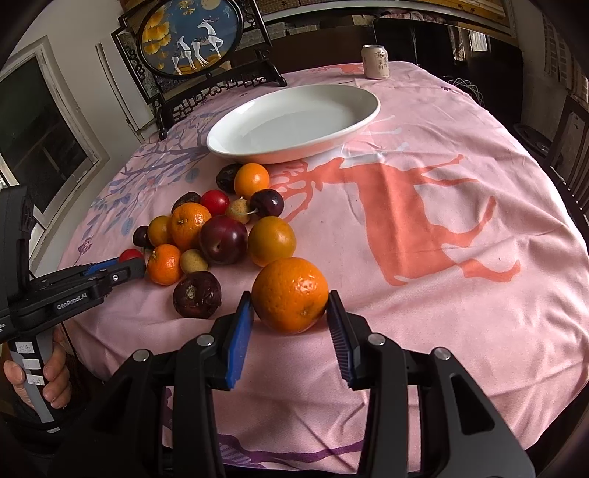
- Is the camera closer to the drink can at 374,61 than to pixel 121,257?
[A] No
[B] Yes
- A
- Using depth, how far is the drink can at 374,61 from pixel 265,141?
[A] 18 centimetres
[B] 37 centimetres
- B
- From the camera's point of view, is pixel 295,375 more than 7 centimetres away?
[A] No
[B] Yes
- B
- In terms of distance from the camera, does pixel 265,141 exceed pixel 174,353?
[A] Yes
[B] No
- A
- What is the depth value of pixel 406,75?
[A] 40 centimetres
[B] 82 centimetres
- A
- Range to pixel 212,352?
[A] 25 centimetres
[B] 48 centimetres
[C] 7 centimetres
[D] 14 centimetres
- C
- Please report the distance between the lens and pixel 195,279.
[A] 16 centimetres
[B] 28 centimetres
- A
